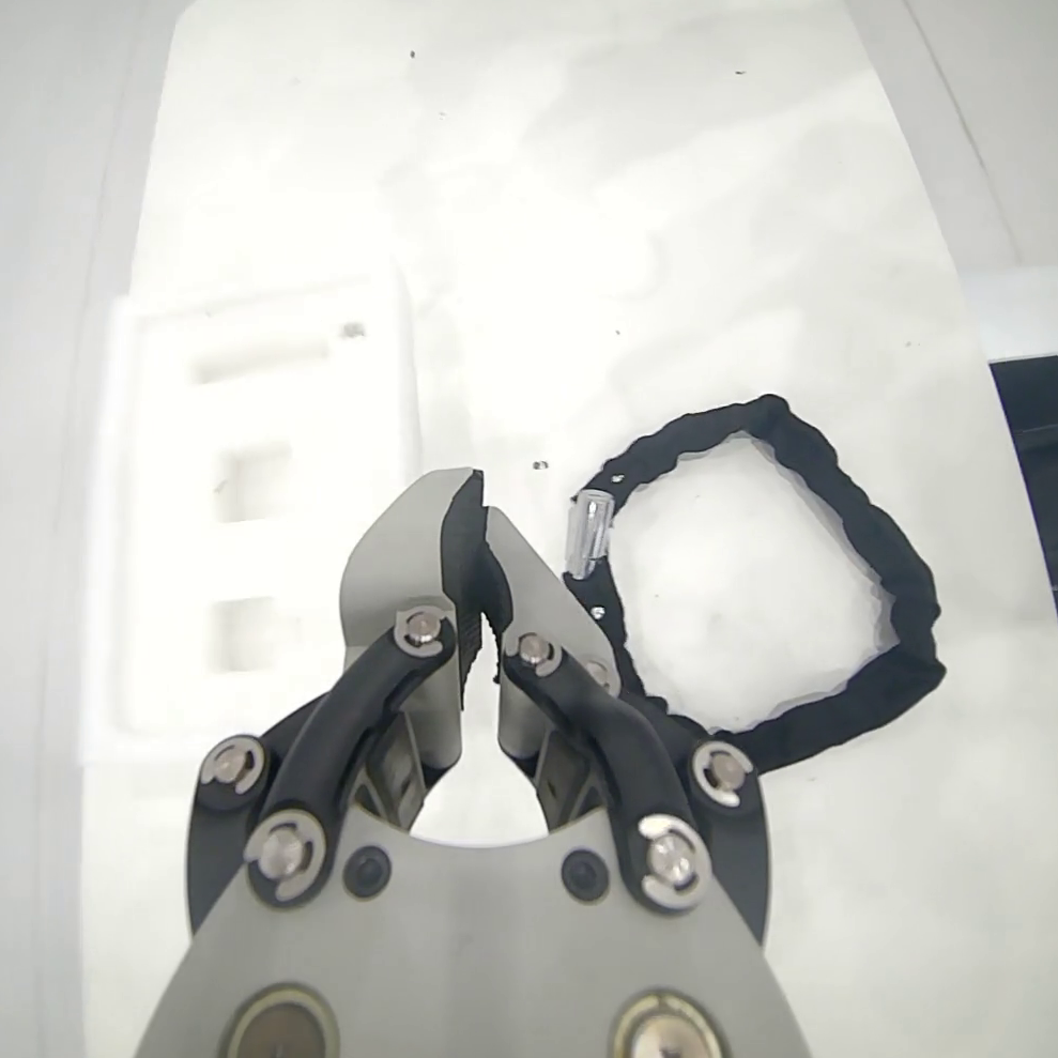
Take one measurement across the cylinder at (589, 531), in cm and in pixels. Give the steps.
True size ≈ 4.8 cm
Edges: (586, 578), (593, 489)
Size in the image = √((593 − 586)² + (578 − 489)²) = 89 px
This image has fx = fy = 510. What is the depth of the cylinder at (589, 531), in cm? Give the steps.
Depth = focal length × true size / size in the image = 510 × 4.8 / 89 = 27.5 cm
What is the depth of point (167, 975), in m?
0.261
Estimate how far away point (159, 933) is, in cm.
26.6
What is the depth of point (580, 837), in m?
0.062
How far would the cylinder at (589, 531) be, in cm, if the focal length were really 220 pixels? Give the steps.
Depth = focal length × true size / size in the image = 220 × 4.8 / 89 = 11.9 cm
